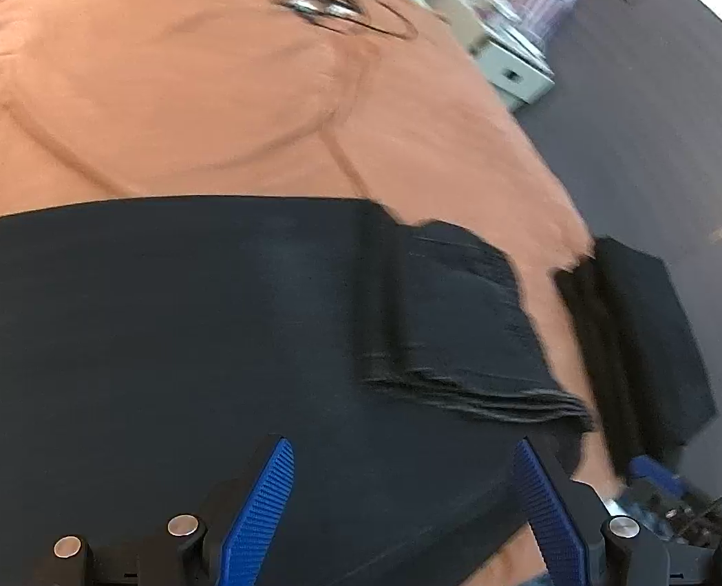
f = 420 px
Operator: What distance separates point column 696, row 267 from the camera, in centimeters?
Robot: That's 106.3 centimeters.
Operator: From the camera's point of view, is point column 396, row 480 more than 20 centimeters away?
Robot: Yep
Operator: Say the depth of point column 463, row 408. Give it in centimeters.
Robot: Maybe 30.1 centimeters.
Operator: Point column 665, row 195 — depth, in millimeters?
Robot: Close to 1128 millimeters.
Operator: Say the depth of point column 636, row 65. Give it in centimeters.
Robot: The depth is 112.8 centimeters.
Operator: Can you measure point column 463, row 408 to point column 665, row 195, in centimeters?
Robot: That's roughly 132.2 centimeters.
